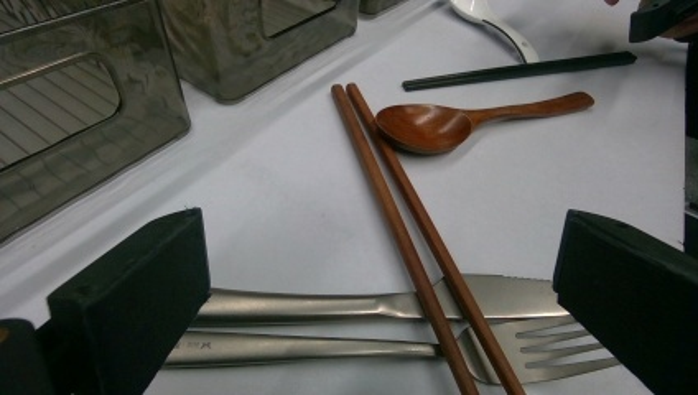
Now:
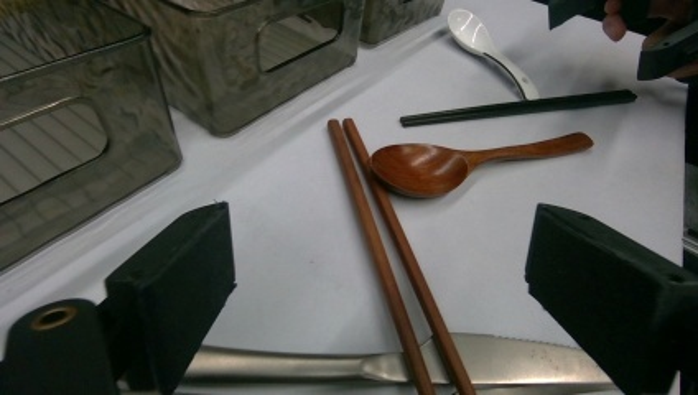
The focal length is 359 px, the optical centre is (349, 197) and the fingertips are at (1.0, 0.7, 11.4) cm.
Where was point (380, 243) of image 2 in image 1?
[389, 195]
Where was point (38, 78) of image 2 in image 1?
[50, 31]
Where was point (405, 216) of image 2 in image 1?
[413, 171]
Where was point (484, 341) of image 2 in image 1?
[494, 281]
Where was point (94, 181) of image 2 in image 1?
[105, 145]
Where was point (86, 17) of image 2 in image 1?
out of view
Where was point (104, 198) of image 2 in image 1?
[117, 161]
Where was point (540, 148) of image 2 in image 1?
[542, 107]
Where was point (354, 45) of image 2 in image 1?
[354, 15]
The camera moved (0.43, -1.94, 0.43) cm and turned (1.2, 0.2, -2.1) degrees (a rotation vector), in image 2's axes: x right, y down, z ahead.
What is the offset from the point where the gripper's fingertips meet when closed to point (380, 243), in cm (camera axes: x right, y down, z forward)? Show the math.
In image 1: (389, 195)
Lens distortion: small
Without the rotation = (389, 195) rotated by (-1.2, -0.2, 2.1) degrees = (388, 204)
Parallax in y = 204 - 243 = -39 px
Pixels from centre = 204 - 197 = 7 px
Depth = (focal length * move down - pixels from centre * move ahead) / parallax = (359 * (-1.94) - 7 * 0.43) / (-39) = (-696.46 - 3.01) / (-39) = -699.47 / (-39) = 17.9 cm
Right of the camera = (x - centre x) * depth / focal length = (380 - 349) * 17.9 / 359 = 1.5 cm
Down from the camera = (y - centre y) * depth / focal length = (243 - 197) * 17.9 / 359 = 2.3 cm
From the fingertips = (right, down, depth) - fingertips = (1.5, 2.3, 17.9) - (1.0, 0.7, 11.4) = (0.5, 1.6, 6.5) cm
Is that point where the fingertips would close? no
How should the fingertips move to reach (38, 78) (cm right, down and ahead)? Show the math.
In image 1: (50, 31)
Lens distortion: small
Without the rotation = (50, 31) rotated by (-1.2, -0.2, 2.1) degrees = (57, 29)
Parallax in y = 29 - 78 = -49 px
Pixels from centre = 29 - 197 = -168 px
Depth = (focal length * move down - pixels from centre * move ahead) / parallax = (359 * (-1.94) - (-168) * 0.43) / (-49) = (-696.46 - (-72.24)) / (-49) = -624.22 / (-49) = 12.7 cm
Right of the camera = (x - centre x) * depth / focal length = (38 - 349) * 12.7 / 359 = -11.0 cm
Down from the camera = (y - centre y) * depth / focal length = (78 - 197) * 12.7 / 359 = -4.2 cm
From the fingertips = (right, down, depth) - fingertips = (-11.0, -4.2, 12.7) - (1.0, 0.7, 11.4) = (-12.0, -4.9, 1.3) cm
Is that point where the fingertips would close? no
